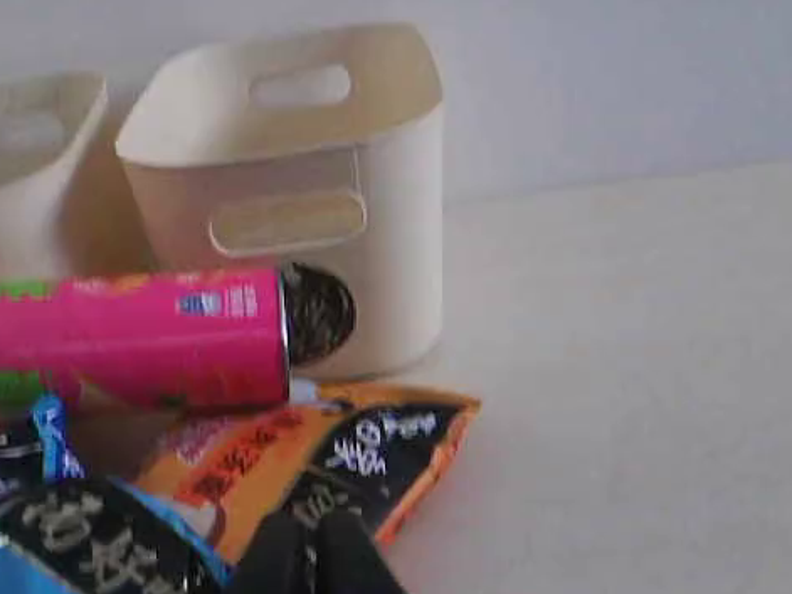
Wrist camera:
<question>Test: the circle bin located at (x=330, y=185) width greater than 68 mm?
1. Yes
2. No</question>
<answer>1.</answer>
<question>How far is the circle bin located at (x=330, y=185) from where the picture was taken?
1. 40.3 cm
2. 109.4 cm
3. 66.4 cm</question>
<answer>1.</answer>
